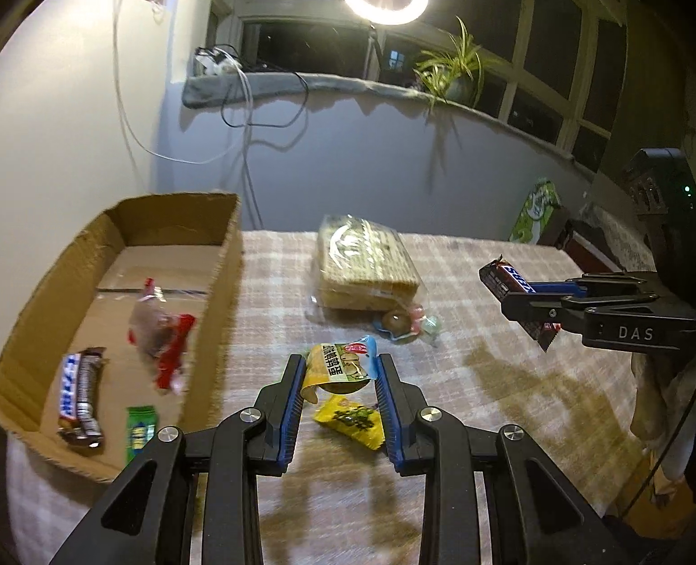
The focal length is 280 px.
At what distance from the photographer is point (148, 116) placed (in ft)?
1.250

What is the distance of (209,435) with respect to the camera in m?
0.067

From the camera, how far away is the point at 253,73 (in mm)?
470

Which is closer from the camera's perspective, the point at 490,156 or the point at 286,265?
the point at 286,265

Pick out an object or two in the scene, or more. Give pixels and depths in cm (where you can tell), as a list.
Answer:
- cardboard box (224, 280)
- yellow-and-blue snack packet (344, 368): 10.6 cm
- yellow sachet (350, 420): 16.1 cm
- worktop (504, 397): 19.5 cm

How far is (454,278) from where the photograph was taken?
1.021ft

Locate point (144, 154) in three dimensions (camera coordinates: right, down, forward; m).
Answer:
(-0.407, -0.264, 0.404)

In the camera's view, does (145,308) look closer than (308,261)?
Yes

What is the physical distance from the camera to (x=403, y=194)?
76.5cm

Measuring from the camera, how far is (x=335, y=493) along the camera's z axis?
0.419 ft

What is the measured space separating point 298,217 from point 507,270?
2.124 feet

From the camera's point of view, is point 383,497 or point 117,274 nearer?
point 383,497

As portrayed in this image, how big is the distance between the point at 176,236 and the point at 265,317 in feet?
0.501

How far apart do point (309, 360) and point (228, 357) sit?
10.9cm

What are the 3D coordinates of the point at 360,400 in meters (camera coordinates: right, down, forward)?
(0.009, 0.083, 0.183)

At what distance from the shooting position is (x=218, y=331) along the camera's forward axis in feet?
0.597

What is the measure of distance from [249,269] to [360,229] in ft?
0.382

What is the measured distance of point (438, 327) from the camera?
0.235 metres
